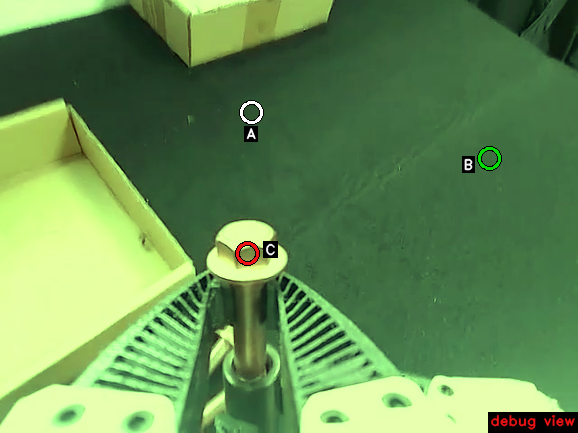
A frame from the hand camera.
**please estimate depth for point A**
Roughly 357 millimeters from the viewpoint.

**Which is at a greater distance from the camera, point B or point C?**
That's point B.

